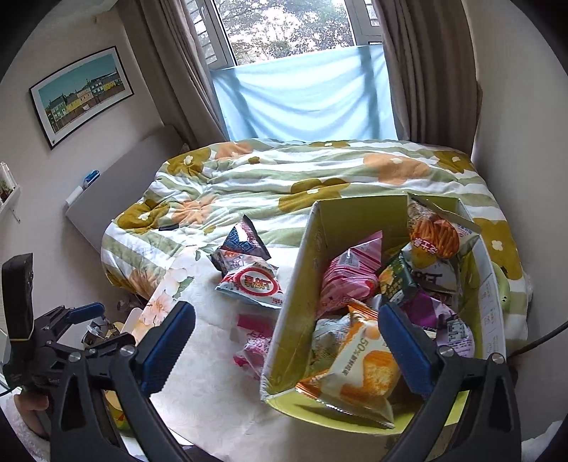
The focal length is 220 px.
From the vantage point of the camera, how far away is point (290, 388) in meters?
0.22

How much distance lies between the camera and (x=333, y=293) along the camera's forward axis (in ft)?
0.95

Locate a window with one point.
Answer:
(291, 25)

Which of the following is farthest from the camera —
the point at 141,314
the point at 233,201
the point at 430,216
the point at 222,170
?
the point at 222,170

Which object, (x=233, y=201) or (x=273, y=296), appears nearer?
(x=273, y=296)

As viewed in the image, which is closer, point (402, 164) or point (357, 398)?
point (357, 398)

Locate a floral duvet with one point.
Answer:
(284, 170)

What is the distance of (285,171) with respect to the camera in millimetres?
1018

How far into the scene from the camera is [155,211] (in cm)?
104.5

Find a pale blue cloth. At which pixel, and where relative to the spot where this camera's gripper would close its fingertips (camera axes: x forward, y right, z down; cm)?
(305,95), offset (111.5, 13.6, -104.2)

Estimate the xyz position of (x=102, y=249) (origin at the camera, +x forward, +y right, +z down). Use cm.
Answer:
(86.0, -97.9, 3.7)

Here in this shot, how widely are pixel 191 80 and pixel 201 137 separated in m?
0.48

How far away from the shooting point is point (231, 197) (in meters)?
1.05

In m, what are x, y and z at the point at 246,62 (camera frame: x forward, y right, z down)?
(1.136, -0.275, -1.277)

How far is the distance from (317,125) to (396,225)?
131.6 cm

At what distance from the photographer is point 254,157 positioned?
45.70 inches

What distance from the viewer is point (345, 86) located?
1.11 meters

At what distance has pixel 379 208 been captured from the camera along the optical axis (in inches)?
12.90

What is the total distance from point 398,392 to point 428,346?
0.11 metres

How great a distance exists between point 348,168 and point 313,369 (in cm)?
85.0
